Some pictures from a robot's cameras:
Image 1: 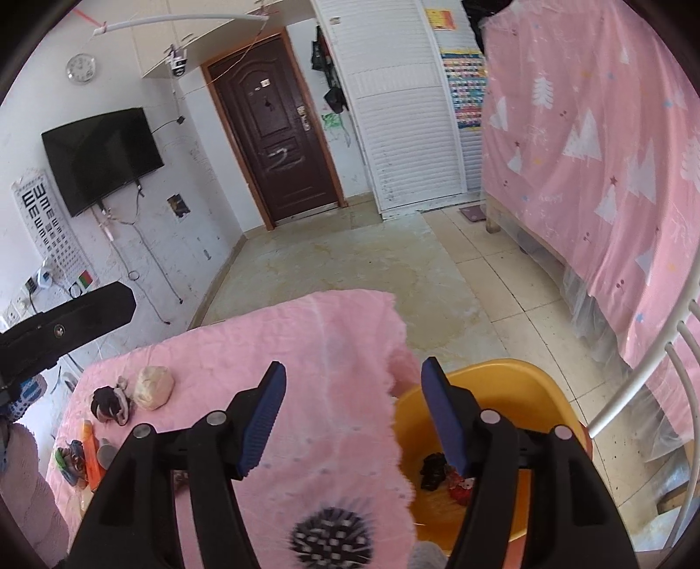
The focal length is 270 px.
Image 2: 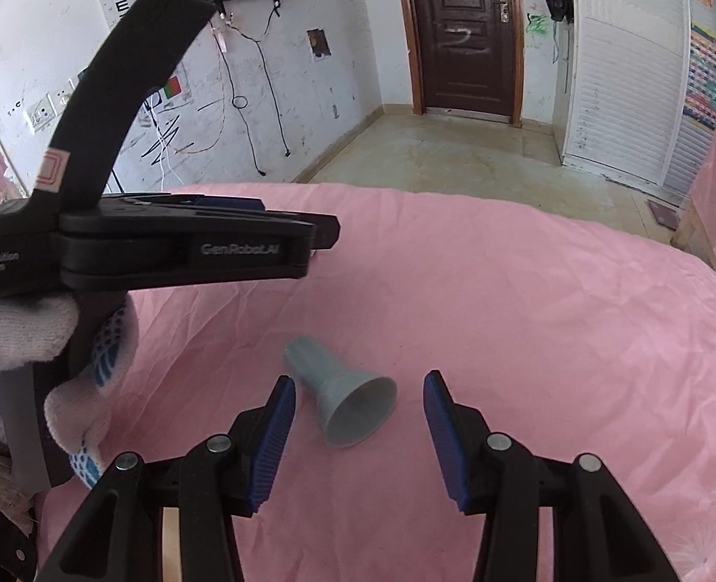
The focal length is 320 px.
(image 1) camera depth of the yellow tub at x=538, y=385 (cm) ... 24.9
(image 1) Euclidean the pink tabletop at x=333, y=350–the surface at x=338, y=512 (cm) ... 13.4
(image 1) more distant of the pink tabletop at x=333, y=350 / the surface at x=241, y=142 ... surface at x=241, y=142
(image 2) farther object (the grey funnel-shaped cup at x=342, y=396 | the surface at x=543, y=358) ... surface at x=543, y=358
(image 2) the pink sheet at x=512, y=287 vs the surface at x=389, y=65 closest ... pink sheet at x=512, y=287
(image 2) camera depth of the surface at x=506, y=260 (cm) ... 17.0
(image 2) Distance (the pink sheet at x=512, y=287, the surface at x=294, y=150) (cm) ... 167.8
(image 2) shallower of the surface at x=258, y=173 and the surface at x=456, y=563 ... surface at x=456, y=563
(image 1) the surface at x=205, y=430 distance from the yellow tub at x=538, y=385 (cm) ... 32.9
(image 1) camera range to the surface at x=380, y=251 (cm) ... 179.2
